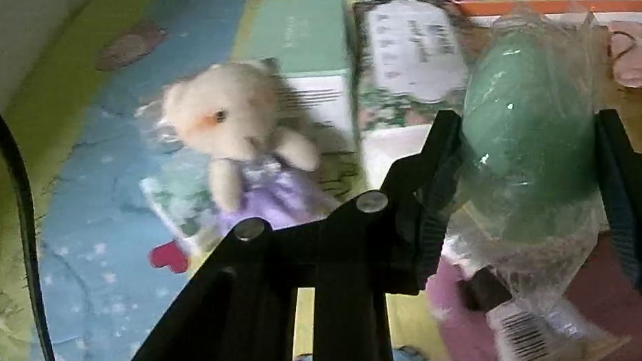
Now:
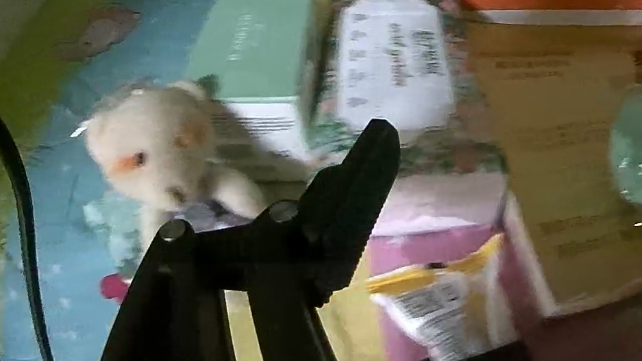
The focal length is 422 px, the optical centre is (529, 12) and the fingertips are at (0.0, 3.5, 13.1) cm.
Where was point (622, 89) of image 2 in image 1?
[597, 74]
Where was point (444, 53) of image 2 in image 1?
[455, 40]
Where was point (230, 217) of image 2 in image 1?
[290, 170]
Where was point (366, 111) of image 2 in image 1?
[402, 81]
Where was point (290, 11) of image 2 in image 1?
[329, 11]
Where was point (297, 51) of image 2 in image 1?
[341, 38]
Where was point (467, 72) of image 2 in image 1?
[473, 52]
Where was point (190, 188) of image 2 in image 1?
[262, 139]
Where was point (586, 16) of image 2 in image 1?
[561, 18]
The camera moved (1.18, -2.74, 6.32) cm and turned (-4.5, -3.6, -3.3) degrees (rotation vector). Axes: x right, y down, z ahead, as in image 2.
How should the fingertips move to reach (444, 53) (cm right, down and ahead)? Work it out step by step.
Match in image 1: (455, 40)
Lens distortion: small
With the camera's turn undone = (455, 40) rotated by (4.5, 3.6, 3.3) degrees = (482, 3)
Disparity in y = 3 - 53 = -50 px
Pixels from centre = 3 - 12 = -9 px
Depth = (focal length · move down - pixels from centre · move ahead) / disparity = (422 · (-2.74) - (-9) · 6.32) / (-50) = (-1156.28 - (-56.88)) / (-50) = -1099.4 / (-50) = 22.0 cm
Right of the camera = (x - centre x) · depth / focal length = (444 - 529) · 22.0 / 422 = -4.4 cm
Down from the camera = (y - centre y) · depth / focal length = (53 - 12) · 22.0 / 422 = 2.1 cm
Offset = (right, down, depth) - fingertips = (-4.4, 2.1, 22.0) - (0.0, 3.5, 13.1) = (-4.4, -1.4, 8.9) cm
Is that point where the fingertips would close? no
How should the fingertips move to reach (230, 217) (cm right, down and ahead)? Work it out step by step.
Match in image 1: (290, 170)
Lens distortion: too large to triangulate
Depth ≈ 12.6 cm
Right of the camera ≈ -12.4 cm
Down from the camera ≈ 8.5 cm
Offset = (right, down, depth) - fingertips = (-12.4, 8.5, 12.6) - (0.0, 3.5, 13.1) = (-12.4, 5.0, -0.5) cm
Is that point where the fingertips would close? no
